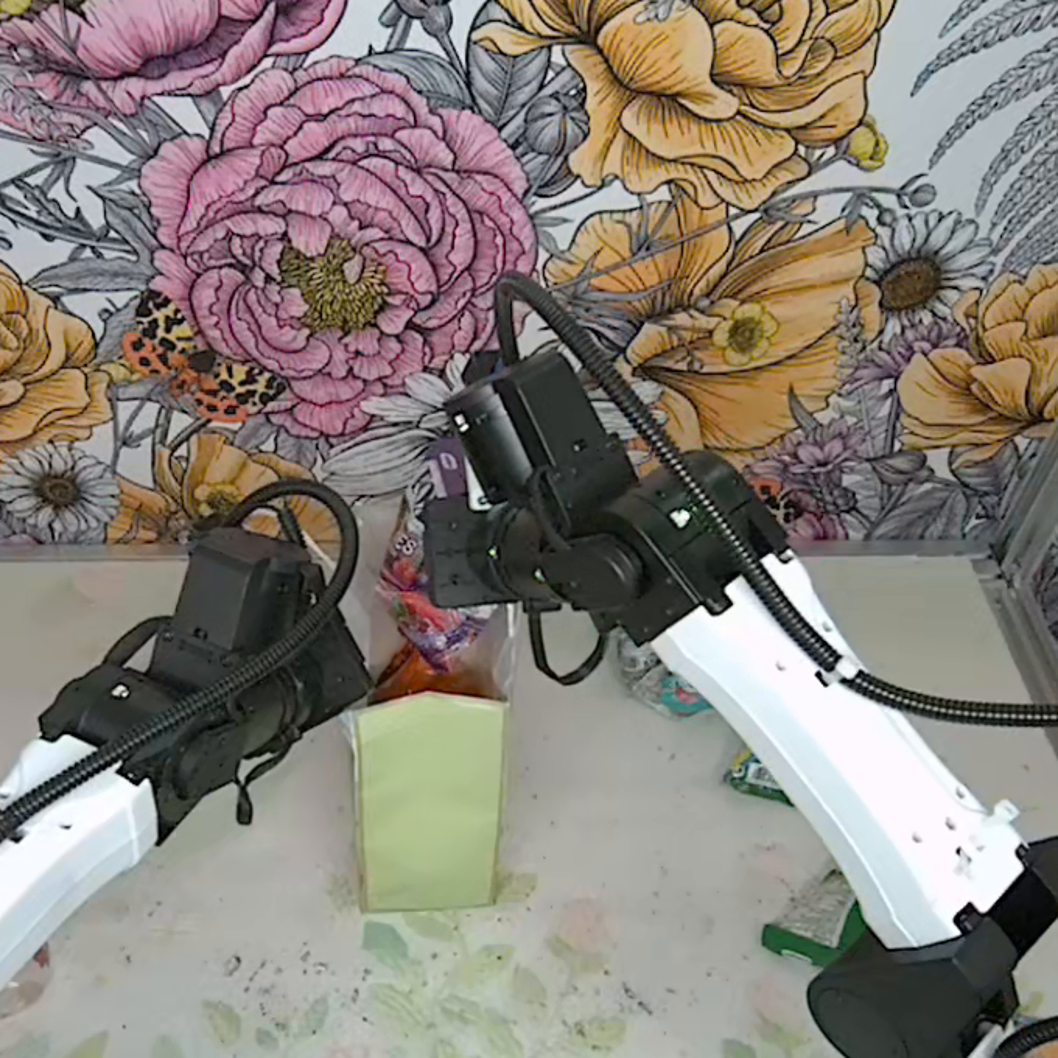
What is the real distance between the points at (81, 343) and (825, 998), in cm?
84.9
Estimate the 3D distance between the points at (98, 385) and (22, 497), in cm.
17.5
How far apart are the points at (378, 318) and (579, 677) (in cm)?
55.7
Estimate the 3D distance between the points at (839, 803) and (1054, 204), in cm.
72.8
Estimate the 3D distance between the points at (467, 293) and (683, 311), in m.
0.20
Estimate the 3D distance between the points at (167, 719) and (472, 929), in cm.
47.1
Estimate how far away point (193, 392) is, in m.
1.12
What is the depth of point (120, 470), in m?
1.20
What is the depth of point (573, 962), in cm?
94.6
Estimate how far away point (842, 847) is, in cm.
54.0
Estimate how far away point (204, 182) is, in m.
0.97
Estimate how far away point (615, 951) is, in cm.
95.4
